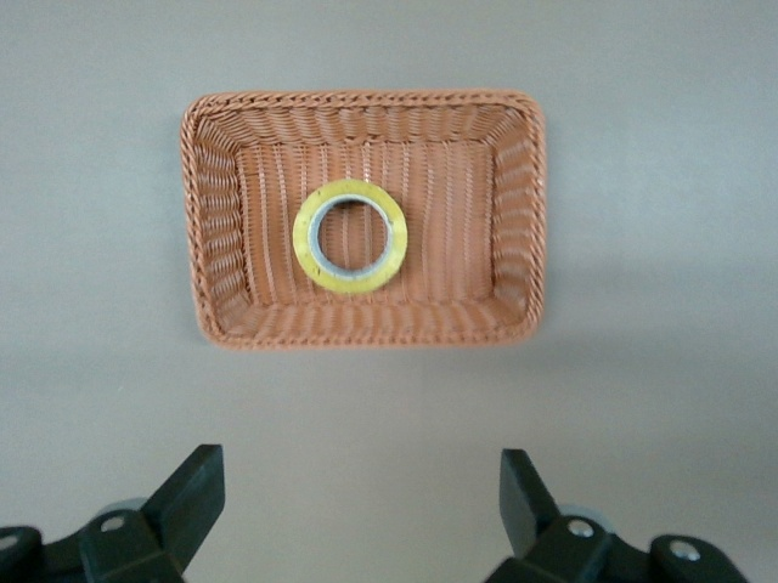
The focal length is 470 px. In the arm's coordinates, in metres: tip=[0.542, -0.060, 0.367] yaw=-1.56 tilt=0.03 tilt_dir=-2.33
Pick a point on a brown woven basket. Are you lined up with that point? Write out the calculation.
Brown woven basket: pixel (457, 157)
Where the gripper would land: (376, 320)
Offset right in the image ~ 0.092 m
Offset up in the image ~ 0.172 m
Image right, in the arm's axes = (cos(yaw), sin(yaw)) = (cos(-1.56), sin(-1.56)) = (0.011, -1.000)
Image up, in the arm's axes = (-sin(yaw), cos(yaw)) = (1.000, 0.011)
Move = offset right * image right + offset up * image up = 0.092 * (0.011, -1.000) + 0.172 * (1.000, 0.011) = (0.173, -0.090) m
New position = tip + move = (0.542, -0.060) + (0.173, -0.090) = (0.715, -0.150) m
Length of the move = sqrt(0.173**2 + (-0.090)**2) = 0.195 m
Lined up (within 0.02 m)? 0.195 >= 0.02, so no
